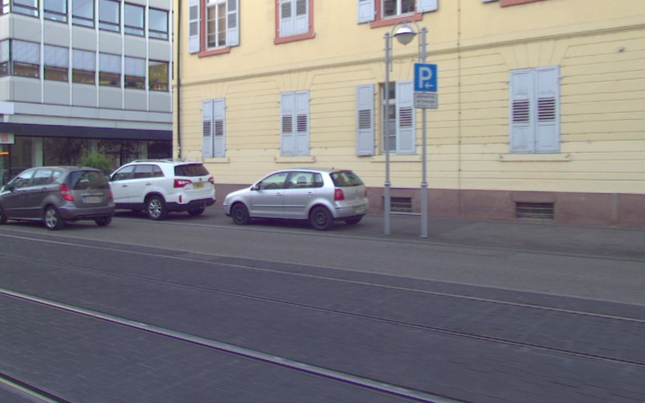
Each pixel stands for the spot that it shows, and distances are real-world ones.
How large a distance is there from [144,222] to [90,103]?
1888cm

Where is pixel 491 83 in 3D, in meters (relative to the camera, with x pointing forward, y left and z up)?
(15.84, -4.20, 2.91)

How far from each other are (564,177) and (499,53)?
11.0 feet

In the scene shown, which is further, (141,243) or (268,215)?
(268,215)

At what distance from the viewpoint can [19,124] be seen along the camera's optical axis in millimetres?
29416

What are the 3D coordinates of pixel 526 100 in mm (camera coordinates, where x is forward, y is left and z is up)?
(15467, -4883, 2419)

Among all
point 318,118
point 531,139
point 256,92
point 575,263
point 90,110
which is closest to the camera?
point 575,263

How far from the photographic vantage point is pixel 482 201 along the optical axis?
52.9 feet

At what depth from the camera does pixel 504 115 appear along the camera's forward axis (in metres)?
15.7

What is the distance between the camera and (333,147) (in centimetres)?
1838

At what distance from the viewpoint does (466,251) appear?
11310 mm

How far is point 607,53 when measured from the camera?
1449 centimetres

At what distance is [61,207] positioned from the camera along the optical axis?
13863 mm

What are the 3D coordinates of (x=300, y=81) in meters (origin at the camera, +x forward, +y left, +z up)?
(18.86, 0.70, 3.67)

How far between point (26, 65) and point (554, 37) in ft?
84.1

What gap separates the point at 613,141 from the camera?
14.6m

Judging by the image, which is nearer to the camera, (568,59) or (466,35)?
(568,59)

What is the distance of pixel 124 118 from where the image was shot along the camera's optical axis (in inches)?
1360

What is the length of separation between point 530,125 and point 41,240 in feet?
38.0

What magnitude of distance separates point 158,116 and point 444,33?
24.1m

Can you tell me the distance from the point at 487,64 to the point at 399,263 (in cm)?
801

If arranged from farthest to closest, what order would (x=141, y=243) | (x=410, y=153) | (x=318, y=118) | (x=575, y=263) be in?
1. (x=318, y=118)
2. (x=410, y=153)
3. (x=141, y=243)
4. (x=575, y=263)

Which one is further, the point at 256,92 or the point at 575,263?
the point at 256,92
